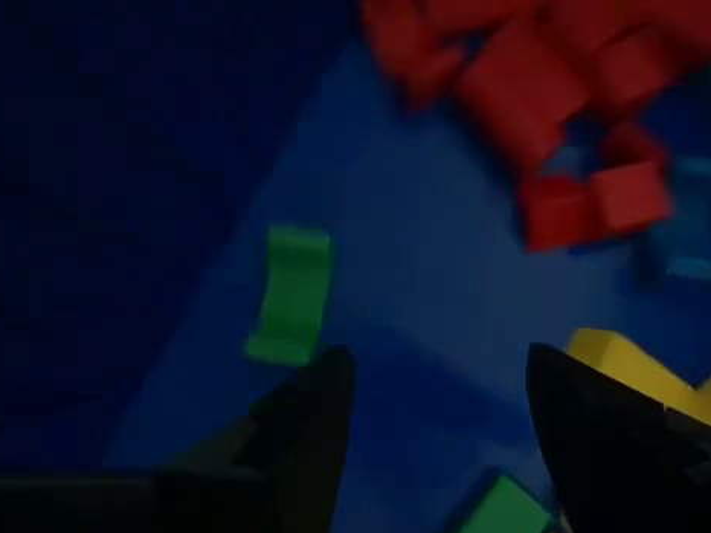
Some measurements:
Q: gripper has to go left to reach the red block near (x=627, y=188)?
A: nope
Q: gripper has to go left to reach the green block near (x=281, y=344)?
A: yep
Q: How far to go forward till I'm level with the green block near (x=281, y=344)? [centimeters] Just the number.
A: 12.0
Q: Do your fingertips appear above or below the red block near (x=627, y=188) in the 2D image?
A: below
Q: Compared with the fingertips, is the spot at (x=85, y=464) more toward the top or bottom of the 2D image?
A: bottom
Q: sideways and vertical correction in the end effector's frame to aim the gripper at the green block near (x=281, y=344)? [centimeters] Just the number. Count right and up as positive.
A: -6.8, -5.7
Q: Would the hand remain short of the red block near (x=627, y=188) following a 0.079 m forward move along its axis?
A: yep
